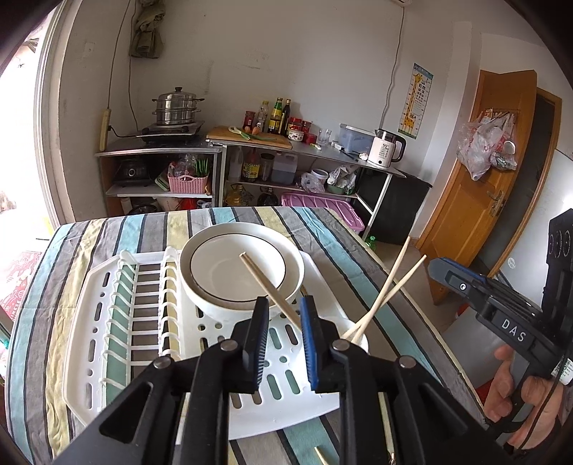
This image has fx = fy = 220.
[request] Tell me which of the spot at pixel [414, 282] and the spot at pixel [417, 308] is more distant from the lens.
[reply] spot at pixel [414, 282]
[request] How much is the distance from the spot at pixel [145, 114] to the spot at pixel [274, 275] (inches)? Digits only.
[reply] 60.8
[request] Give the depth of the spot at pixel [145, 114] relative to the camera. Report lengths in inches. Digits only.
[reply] 42.7
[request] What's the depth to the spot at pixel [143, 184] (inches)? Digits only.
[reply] 42.0
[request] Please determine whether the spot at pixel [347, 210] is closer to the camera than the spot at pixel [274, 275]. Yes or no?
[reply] No.
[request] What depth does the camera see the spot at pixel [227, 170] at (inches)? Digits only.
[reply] 52.8
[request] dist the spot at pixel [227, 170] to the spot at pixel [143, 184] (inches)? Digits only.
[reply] 21.7
